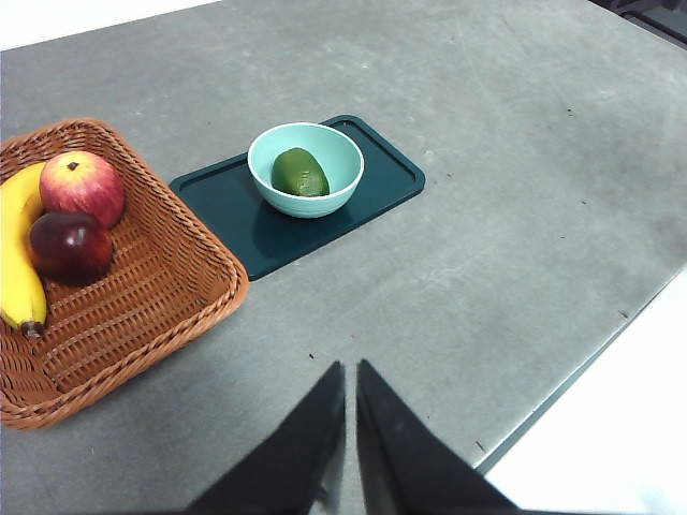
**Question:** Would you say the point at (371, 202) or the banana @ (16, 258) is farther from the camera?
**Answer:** The point at (371, 202).

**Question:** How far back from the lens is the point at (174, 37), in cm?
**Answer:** Approximately 73.9 cm.

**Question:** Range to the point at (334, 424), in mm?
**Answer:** Approximately 94 mm.

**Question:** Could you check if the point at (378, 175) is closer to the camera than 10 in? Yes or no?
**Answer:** No.

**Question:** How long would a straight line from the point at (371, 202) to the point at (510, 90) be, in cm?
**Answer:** Approximately 34.1 cm.

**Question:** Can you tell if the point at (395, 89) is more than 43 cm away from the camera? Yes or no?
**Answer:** Yes.

